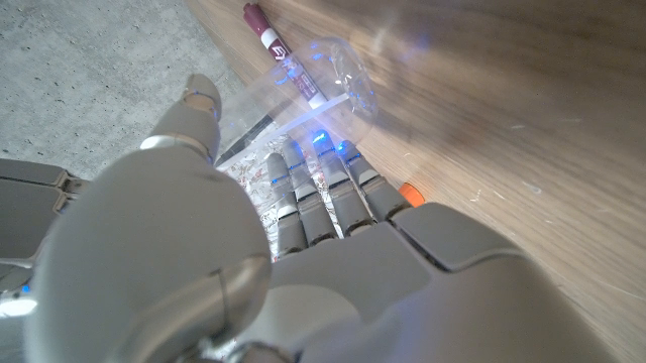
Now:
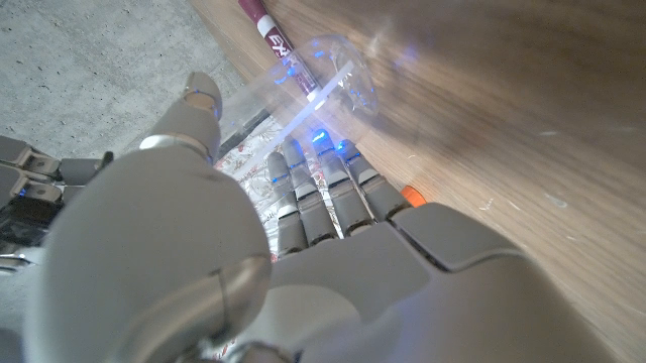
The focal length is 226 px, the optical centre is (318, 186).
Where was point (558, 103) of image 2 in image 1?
[522, 101]
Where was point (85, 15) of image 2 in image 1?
[98, 32]
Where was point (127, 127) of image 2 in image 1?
[137, 137]
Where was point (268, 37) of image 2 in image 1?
[272, 48]
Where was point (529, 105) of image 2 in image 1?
[499, 103]
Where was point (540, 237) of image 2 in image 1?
[524, 223]
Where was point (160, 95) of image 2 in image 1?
[168, 105]
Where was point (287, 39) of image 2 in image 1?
[287, 48]
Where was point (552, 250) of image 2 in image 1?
[536, 235]
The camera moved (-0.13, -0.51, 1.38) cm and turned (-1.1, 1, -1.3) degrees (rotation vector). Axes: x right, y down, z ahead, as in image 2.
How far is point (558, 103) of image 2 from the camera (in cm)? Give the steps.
Match in image 1: (522, 101)
Lens distortion: small
Corrected for the turn = (522, 101) rotated by (1.1, -1, 1.3) degrees = (518, 102)
Shift in x = 518 − 558 = -40 px
Pixels from centre = 518 − 318 = 200 px
Depth = (focal length × move right − pixels from centre × move ahead) / shift = (226 × (-0.13) − 200 × 1.38) / (-40) = (-29.38 − 276) / (-40) = -305.38 / (-40) = 7.6 cm
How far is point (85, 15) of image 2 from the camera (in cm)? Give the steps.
Match in image 1: (98, 32)
Lens distortion: small, but non-square pixels can throw off triangulation
Depth ≈ 53.5 cm
